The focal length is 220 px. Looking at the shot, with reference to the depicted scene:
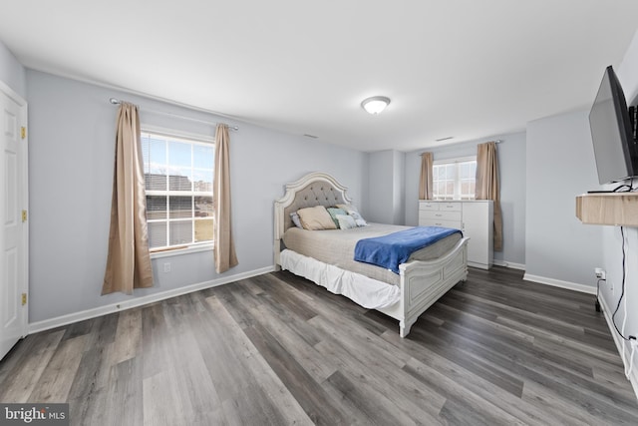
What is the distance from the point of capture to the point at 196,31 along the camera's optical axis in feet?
5.08

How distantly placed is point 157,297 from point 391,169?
4.66 metres

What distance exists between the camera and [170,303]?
2566 mm

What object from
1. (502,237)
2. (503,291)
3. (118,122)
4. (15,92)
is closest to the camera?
(15,92)

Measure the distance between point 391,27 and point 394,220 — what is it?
3.99 meters

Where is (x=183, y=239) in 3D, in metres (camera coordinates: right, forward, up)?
(-1.76, 2.93, -0.35)

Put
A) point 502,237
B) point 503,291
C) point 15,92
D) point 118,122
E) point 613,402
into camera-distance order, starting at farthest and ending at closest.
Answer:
point 502,237 → point 503,291 → point 118,122 → point 15,92 → point 613,402

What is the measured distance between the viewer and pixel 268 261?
3.65 metres

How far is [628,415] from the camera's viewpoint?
1.24 metres

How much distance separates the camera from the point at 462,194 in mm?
4500

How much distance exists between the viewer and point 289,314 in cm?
234

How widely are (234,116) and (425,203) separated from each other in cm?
377

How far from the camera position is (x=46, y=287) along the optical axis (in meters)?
2.06

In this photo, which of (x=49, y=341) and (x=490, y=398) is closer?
(x=490, y=398)

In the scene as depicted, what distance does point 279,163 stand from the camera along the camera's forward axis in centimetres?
373

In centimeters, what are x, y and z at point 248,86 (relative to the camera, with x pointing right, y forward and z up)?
(-72, 229, 129)

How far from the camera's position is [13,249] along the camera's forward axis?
1.79 metres

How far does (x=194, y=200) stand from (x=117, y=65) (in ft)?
5.05

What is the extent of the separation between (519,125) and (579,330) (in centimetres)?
282

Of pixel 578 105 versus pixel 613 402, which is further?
pixel 578 105

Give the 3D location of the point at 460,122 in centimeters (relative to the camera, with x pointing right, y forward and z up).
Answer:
(204, 324, 131)

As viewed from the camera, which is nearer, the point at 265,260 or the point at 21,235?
the point at 21,235

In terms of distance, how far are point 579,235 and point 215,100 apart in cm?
483
